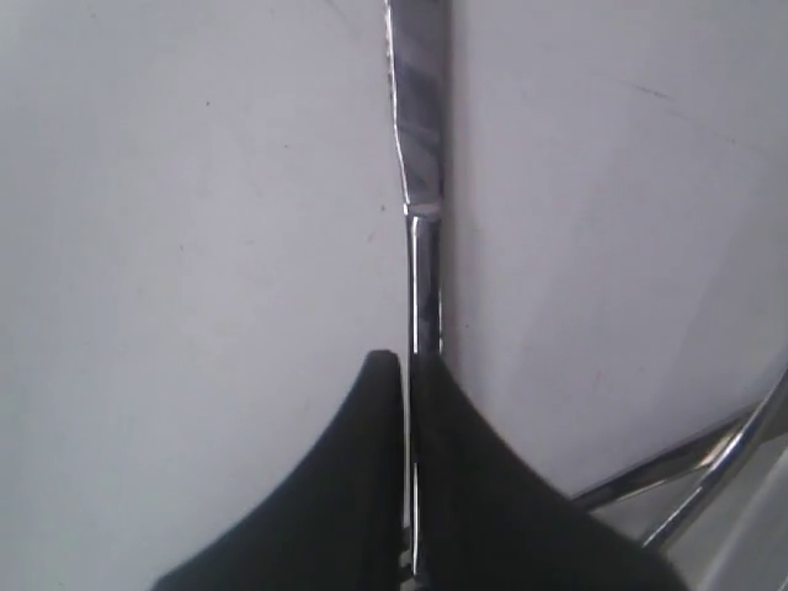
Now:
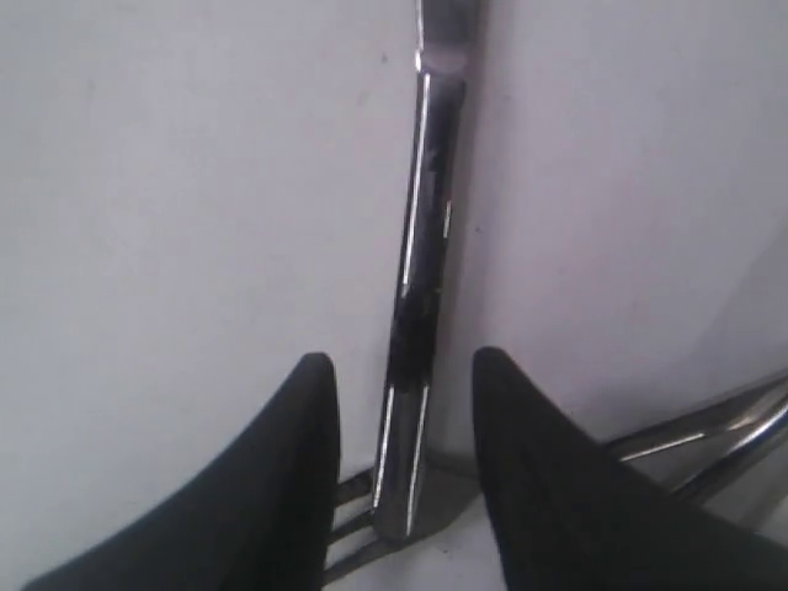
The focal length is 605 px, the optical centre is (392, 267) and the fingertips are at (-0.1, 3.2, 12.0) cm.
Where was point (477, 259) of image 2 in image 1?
[470, 349]
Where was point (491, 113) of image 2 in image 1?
[464, 241]
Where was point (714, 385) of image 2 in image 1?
[673, 433]
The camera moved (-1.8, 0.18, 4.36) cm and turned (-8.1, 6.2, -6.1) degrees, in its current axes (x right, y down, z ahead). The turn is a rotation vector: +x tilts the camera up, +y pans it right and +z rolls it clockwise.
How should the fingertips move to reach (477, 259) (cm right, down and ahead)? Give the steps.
Match in image 1: (470, 349)
Lens distortion: small
With the camera's turn undone = (470, 349) rotated by (8.1, -6.2, 6.1) degrees = (399, 267)
Shift in x = 399 - 477 = -78 px
Pixels from centre = 399 - 392 = 7 px
Depth = (focal length * move right - pixels from centre * move ahead) / shift = (605 * (-1.8) - 7 * 4.36) / (-78) = (-1089 - 30.52) / (-78) = -1119.52 / (-78) = 14.4 cm
Right of the camera = (x - centre x) * depth / focal length = (477 - 392) * 14.4 / 605 = 2.0 cm
Down from the camera = (y - centre y) * depth / focal length = (259 - 267) * 14.4 / 605 = -0.2 cm
From the fingertips = (right, down, depth) - fingertips = (2.0, -0.2, 14.4) - (-0.1, 3.2, 12.0) = (2.1, -3.4, 2.4) cm
Between the fingers? no
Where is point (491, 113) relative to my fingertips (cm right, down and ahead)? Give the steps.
Match in image 1: (464, 241)
Lens distortion: small
With the camera's turn undone = (464, 241) rotated by (8.1, -6.2, 6.1) degrees = (406, 159)
Shift in x = 406 - 491 = -85 px
Pixels from centre = 406 - 392 = 14 px
Depth = (focal length * move right - pixels from centre * move ahead) / shift = (605 * (-1.8) - 14 * 4.36) / (-85) = (-1089 - 61.04) / (-85) = -1150.04 / (-85) = 13.5 cm
Right of the camera = (x - centre x) * depth / focal length = (491 - 392) * 13.5 / 605 = 2.2 cm
Down from the camera = (y - centre y) * depth / focal length = (113 - 267) * 13.5 / 605 = -3.4 cm
From the fingertips = (right, down, depth) - fingertips = (2.2, -3.4, 13.5) - (-0.1, 3.2, 12.0) = (2.3, -6.6, 1.5) cm
Between the fingers? no
